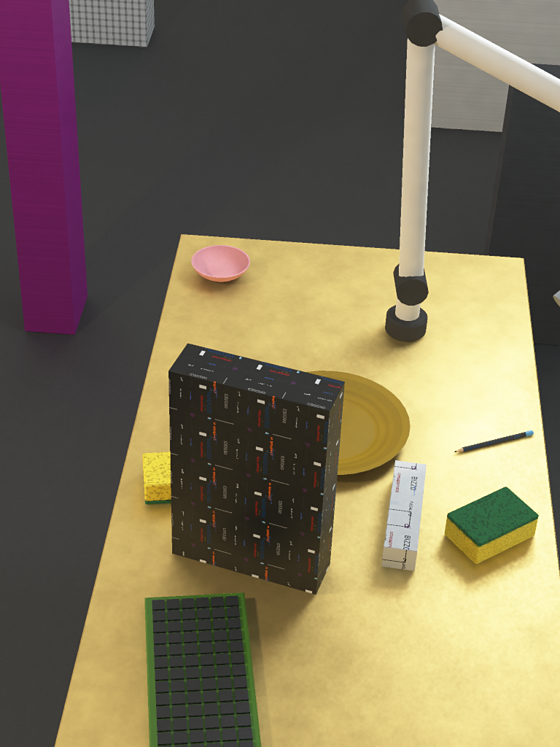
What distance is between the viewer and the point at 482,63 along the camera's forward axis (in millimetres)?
1938

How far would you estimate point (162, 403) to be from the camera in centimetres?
212.0

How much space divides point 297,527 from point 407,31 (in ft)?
2.346

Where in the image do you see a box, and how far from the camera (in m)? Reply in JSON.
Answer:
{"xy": [404, 516], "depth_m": 1.888}

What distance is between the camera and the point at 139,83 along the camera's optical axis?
4604mm

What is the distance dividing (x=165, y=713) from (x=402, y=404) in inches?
27.32

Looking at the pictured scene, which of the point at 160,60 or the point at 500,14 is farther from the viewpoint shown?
the point at 160,60

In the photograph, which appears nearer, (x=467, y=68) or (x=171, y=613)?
(x=171, y=613)

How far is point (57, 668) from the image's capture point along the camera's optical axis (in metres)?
2.650

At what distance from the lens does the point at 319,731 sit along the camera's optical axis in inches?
64.85

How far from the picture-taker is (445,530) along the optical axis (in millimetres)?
1908

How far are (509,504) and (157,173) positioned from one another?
2.462m

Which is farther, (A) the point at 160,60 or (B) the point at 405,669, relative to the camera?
(A) the point at 160,60

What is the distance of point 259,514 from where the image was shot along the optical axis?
69.57 inches

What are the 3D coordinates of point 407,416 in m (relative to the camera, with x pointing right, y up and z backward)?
(0.192, -0.064, -2.085)

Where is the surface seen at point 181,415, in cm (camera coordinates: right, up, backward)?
(-12.3, -5.2, -171.2)

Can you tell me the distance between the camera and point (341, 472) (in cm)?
198.2

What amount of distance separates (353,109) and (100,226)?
106.4 centimetres
